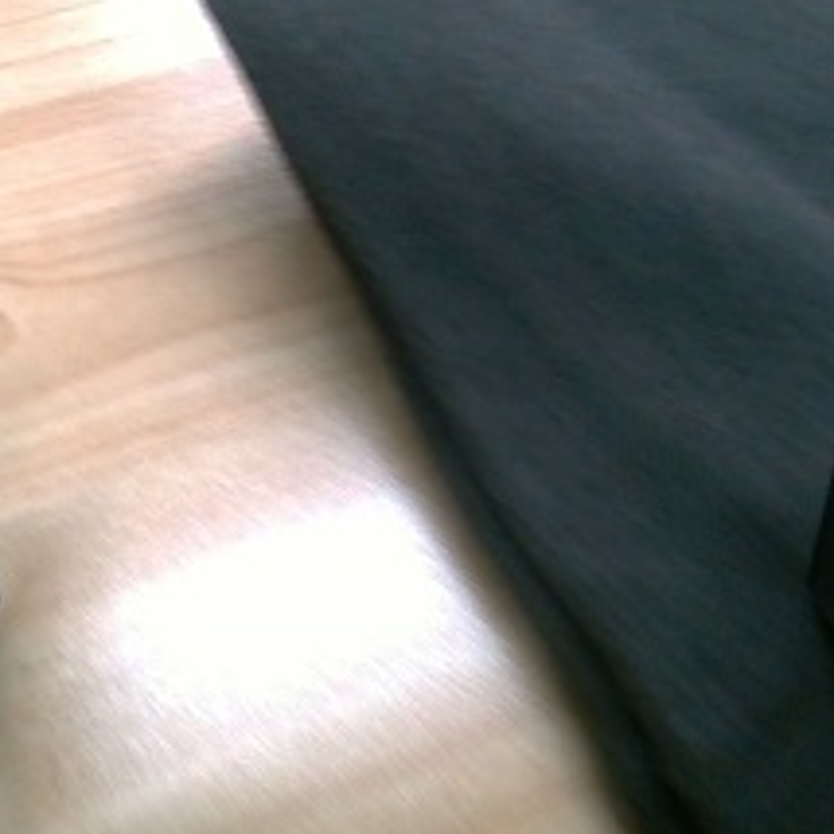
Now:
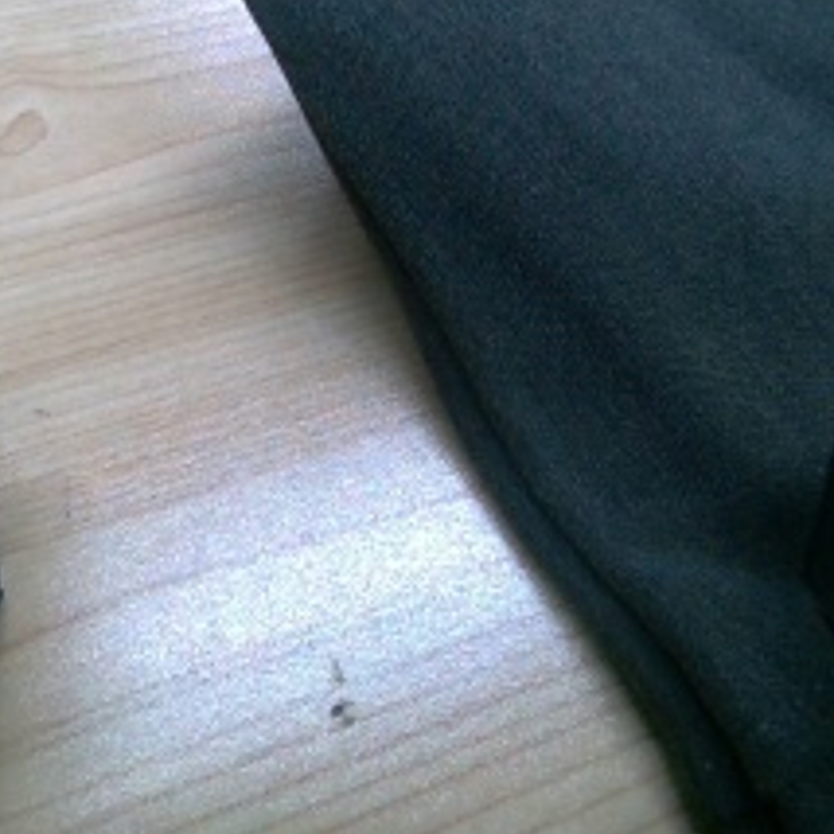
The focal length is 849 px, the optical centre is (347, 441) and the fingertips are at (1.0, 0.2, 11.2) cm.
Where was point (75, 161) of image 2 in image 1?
[47, 369]
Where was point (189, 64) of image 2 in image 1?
[160, 252]
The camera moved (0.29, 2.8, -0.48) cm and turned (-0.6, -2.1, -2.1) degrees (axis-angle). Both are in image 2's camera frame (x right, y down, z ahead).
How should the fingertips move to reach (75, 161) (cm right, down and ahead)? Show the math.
In image 1: (47, 369)
Lens distortion: small
Corrected for the turn = (47, 369) rotated by (0.6, 2.1, 2.1) degrees = (84, 351)
Disparity in y = 351 − 161 = 190 px
Pixels from centre = 351 − 441 = -90 px
Depth = (focal length × move down − pixels from centre × move ahead) ÷ disparity = (849 × 2.8 − (-90) × (-0.48)) ÷ 190 = (2377.2 − 43.2) ÷ 190 = 2334 ÷ 190 = 12.3 cm
Right of the camera = (x − centre x) × depth ÷ focal length = (75 − 347) × 12.3 ÷ 849 = -3.9 cm
Down from the camera = (y − centre y) × depth ÷ focal length = (161 − 441) × 12.3 ÷ 849 = -4.1 cm
Offset = (right, down, depth) − fingertips = (-3.9, -4.1, 12.3) − (1.0, 0.2, 11.2) = (-4.9, -4.3, 1.1) cm
Between the fingers? no
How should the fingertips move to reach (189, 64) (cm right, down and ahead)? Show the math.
In image 1: (160, 252)
Lens distortion: small
Corrected for the turn = (160, 252) rotated by (0.6, 2.1, 2.1) degrees = (199, 238)
Disparity in y = 238 − 64 = 174 px
Pixels from centre = 238 − 441 = -203 px
Depth = (focal length × move down − pixels from centre × move ahead) ÷ disparity = (849 × 2.8 − (-203) × (-0.48)) ÷ 174 = (2377.2 − 97.44) ÷ 174 = 2279.76 ÷ 174 = 13.1 cm
Right of the camera = (x − centre x) × depth ÷ focal length = (189 − 347) × 13.1 ÷ 849 = -2.4 cm
Down from the camera = (y − centre y) × depth ÷ focal length = (64 − 441) × 13.1 ÷ 849 = -5.8 cm
Offset = (right, down, depth) − fingertips = (-2.4, -5.8, 13.1) − (1.0, 0.2, 11.2) = (-3.4, -6.0, 1.9) cm
Between the fingers? no
